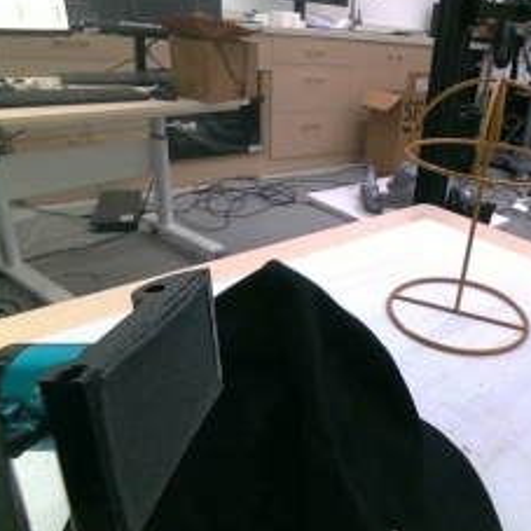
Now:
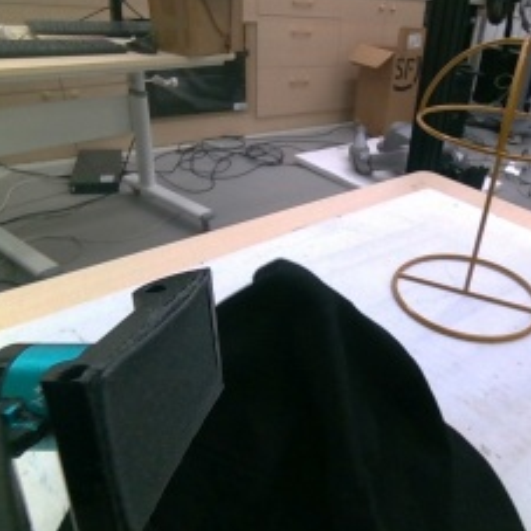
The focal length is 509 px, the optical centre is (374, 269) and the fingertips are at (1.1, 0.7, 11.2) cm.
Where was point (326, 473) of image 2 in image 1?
[303, 434]
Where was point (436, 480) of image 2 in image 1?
[407, 457]
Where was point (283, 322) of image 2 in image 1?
[269, 309]
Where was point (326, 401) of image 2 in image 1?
[302, 371]
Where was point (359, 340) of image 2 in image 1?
[334, 325]
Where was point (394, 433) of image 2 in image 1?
[367, 411]
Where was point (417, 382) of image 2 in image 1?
[390, 368]
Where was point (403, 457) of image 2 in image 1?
[376, 432]
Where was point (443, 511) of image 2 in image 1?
[413, 484]
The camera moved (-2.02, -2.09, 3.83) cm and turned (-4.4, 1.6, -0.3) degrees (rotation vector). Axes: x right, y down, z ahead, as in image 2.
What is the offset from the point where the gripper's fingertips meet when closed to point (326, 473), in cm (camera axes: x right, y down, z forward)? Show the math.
Match in image 1: (303, 434)
Lens distortion: small
With the camera's turn undone = (303, 434) rotated by (4.4, -1.6, 0.3) degrees = (289, 392)
Shift in y = 392 - 473 = -81 px
Pixels from centre = 392 - 269 = 123 px
Depth = (focal length · move down - pixels from centre · move ahead) / shift = (509 · (-2.09) - 123 · 3.83) / (-81) = (-1063.81 - 471.09) / (-81) = -1534.9 / (-81) = 18.9 cm
Right of the camera = (x - centre x) · depth / focal length = (326 - 374) · 18.9 / 509 = -1.8 cm
Down from the camera = (y - centre y) · depth / focal length = (473 - 269) · 18.9 / 509 = 7.6 cm
Offset = (right, down, depth) - fingertips = (-1.8, 7.6, 18.9) - (1.1, 0.7, 11.2) = (-2.9, 6.9, 7.7) cm
Is that point where the fingertips would close? no
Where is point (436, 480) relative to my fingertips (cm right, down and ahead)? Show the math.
Match in image 1: (407, 457)
Lens distortion: small
With the camera's turn undone = (407, 457) rotated by (4.4, -1.6, 0.3) degrees = (391, 414)
Shift in y = 414 - 480 = -66 px
Pixels from centre = 414 - 269 = 145 px
Depth = (focal length · move down - pixels from centre · move ahead) / shift = (509 · (-2.09) - 145 · 3.83) / (-66) = (-1063.81 - 555.35) / (-66) = -1619.16 / (-66) = 24.5 cm
Right of the camera = (x - centre x) · depth / focal length = (436 - 374) · 24.5 / 509 = 3.0 cm
Down from the camera = (y - centre y) · depth / focal length = (480 - 269) · 24.5 / 509 = 10.2 cm
Offset = (right, down, depth) - fingertips = (3.0, 10.2, 24.5) - (1.1, 0.7, 11.2) = (1.9, 9.5, 13.3) cm
Is that point where the fingertips would close? no
